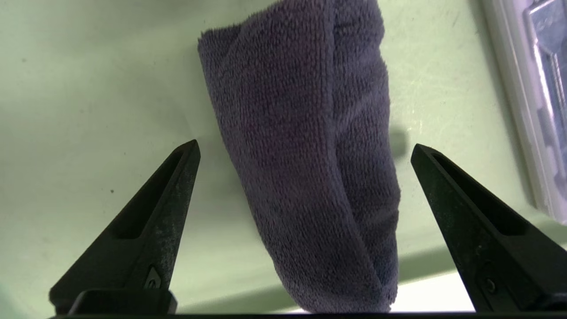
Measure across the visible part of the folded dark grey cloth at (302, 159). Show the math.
Real span ~ 5.4 cm
Endpoints: (234, 166), (390, 150)
Span in the image = sqrt((390 - 234)**2 + (166 - 150)**2) = 157 px
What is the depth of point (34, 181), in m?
0.135
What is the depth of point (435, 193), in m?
0.104
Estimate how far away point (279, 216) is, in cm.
9.7
